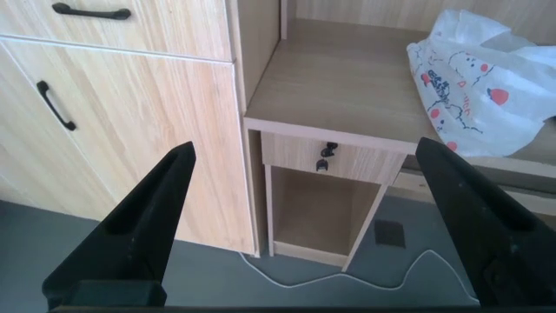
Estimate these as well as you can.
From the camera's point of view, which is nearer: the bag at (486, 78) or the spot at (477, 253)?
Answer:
the spot at (477, 253)
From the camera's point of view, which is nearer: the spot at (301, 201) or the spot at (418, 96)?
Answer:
the spot at (418, 96)
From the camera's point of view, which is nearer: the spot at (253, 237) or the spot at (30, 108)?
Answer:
the spot at (30, 108)
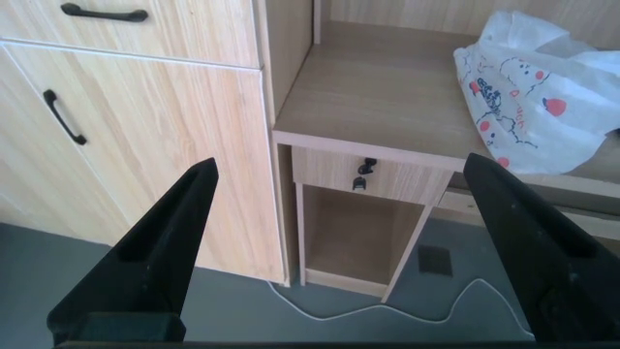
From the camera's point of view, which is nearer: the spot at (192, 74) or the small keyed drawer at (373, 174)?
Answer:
the spot at (192, 74)
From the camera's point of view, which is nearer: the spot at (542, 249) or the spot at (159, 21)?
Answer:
the spot at (542, 249)
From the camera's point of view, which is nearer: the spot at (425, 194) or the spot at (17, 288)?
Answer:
the spot at (425, 194)
